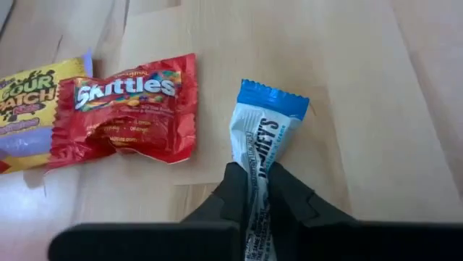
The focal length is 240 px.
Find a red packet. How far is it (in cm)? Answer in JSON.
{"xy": [126, 113], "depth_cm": 11.4}
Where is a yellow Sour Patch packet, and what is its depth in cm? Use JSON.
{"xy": [30, 87], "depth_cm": 13.7}
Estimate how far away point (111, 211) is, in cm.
11.6
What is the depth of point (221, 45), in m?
0.135
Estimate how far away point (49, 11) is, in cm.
17.7
